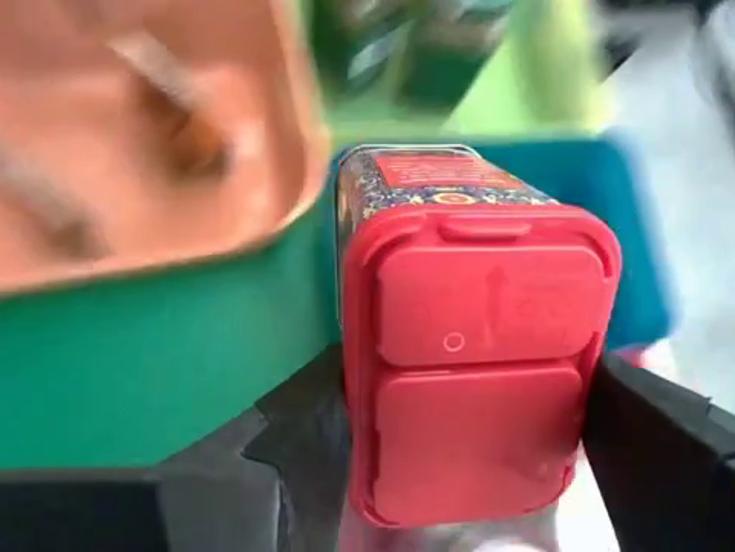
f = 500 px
Q1. What's the straight distance from the point at (299, 529) over to the point at (478, 216)?
A: 0.053 m B: 0.014 m C: 0.027 m
A1. A

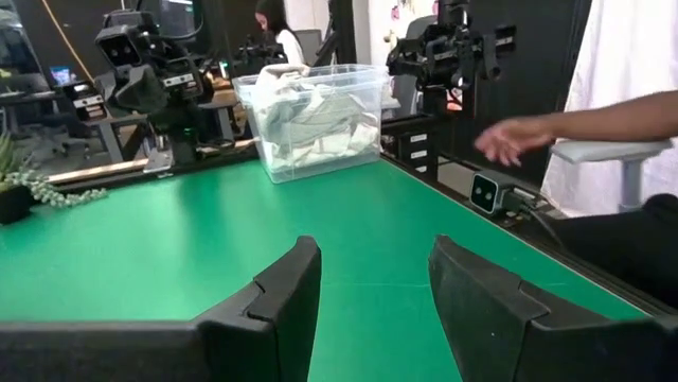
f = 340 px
Q2. What's the straight distance from the point at (339, 24) over to the point at (377, 96)?
A: 0.463 m B: 0.213 m
A2. B

